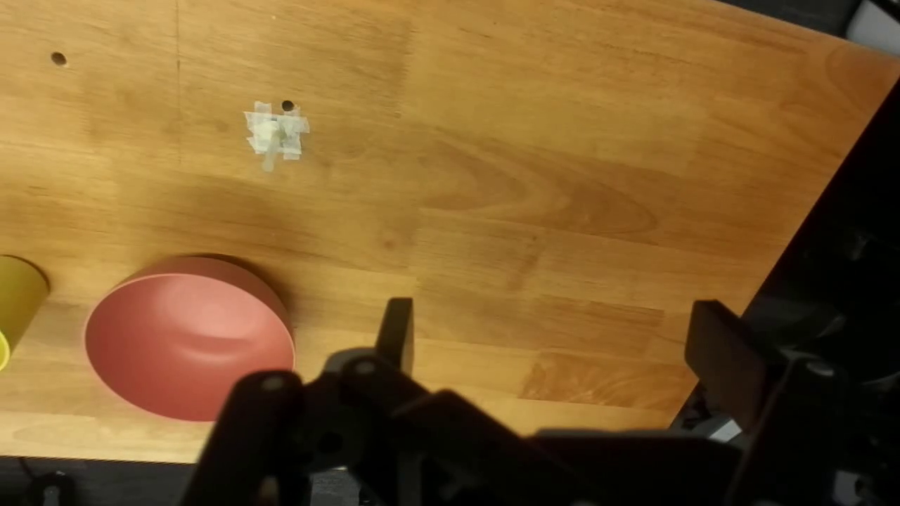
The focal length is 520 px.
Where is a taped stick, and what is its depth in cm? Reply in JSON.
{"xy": [274, 133], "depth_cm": 41.9}
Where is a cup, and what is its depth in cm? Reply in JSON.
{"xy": [19, 294], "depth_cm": 42.3}
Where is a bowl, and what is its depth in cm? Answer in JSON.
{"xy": [189, 336], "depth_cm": 50.8}
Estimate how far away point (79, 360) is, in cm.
51.3
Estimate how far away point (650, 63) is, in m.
0.425
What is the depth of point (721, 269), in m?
0.551
